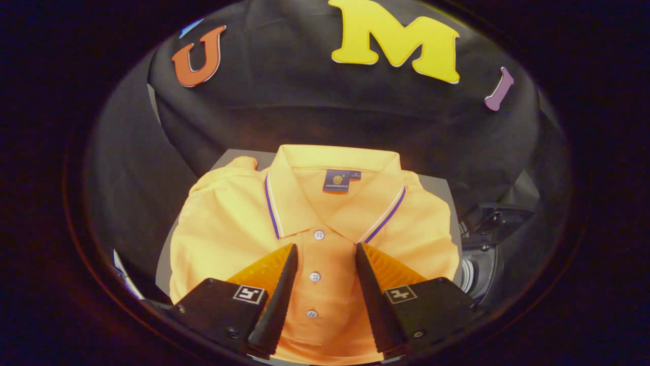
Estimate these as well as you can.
The picture puts point (419, 104) at a depth of 16.4in.
Subtracting the depth of point (388, 188) from that of point (298, 128) gives 15.7in.
Comparing how far point (385, 193) and point (196, 134) are from the camera, the nearer is point (385, 193).
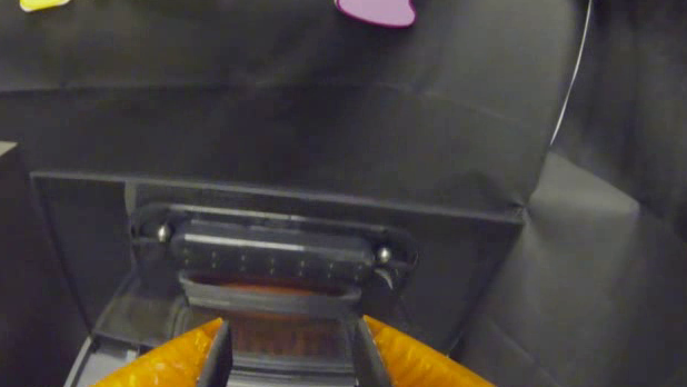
The picture puts point (190, 53) at a depth of 18.5in.
Comparing how far point (187, 345) and point (89, 368) are from the camera, the nearer is point (187, 345).
